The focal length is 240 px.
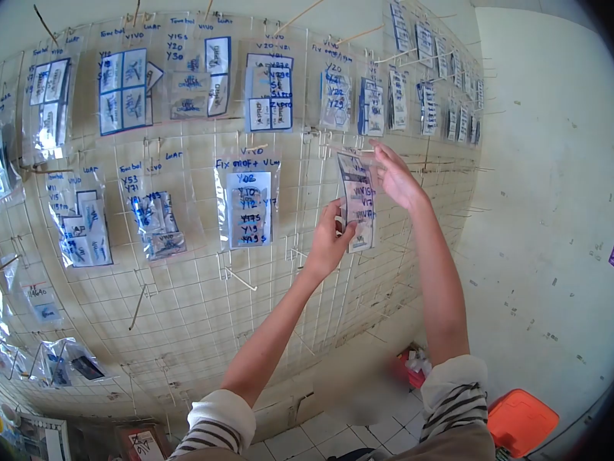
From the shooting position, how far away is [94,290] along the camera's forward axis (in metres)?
0.315

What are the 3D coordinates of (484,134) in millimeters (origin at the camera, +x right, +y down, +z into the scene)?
(1068, -550, 1018)

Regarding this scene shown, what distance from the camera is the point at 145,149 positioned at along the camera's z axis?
0.971 feet

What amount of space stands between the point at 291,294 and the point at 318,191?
0.945 ft

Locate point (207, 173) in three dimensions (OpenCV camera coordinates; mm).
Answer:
(-172, -99, 377)

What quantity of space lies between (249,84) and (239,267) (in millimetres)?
380

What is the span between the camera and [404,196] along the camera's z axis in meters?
0.379

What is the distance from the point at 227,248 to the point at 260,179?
0.154 m

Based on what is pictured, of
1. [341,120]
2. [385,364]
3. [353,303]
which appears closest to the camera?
[341,120]

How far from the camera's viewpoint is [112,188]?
281mm

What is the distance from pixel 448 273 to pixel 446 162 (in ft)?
2.544

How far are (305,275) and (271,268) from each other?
0.242 meters

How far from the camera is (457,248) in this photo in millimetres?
1371

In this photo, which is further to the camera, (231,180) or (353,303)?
(353,303)

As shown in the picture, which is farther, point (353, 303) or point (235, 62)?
point (353, 303)

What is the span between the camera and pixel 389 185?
41.9 cm

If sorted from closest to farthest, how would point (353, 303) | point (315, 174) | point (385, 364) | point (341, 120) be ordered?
point (341, 120)
point (315, 174)
point (353, 303)
point (385, 364)

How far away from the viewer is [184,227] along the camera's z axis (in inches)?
15.23

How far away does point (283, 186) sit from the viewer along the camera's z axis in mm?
485

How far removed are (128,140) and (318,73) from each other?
14.94 inches

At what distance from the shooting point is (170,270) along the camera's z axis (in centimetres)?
40.1

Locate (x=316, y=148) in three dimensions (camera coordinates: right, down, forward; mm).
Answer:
(22, -177, 488)

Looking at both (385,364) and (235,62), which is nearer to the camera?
(235,62)
